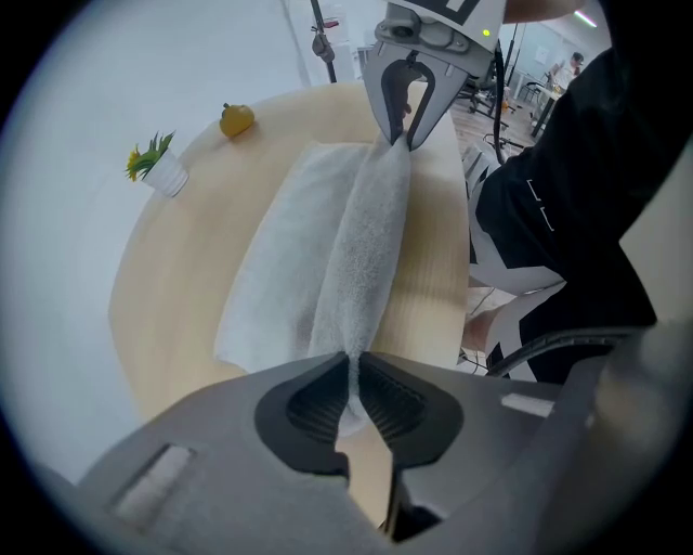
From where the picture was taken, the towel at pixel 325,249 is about 6 in away.
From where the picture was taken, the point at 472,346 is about 12 in away.
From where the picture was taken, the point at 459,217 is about 5 in away.
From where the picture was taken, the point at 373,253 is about 5 in away.
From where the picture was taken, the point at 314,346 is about 5 in away.
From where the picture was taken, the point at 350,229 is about 6 in away.
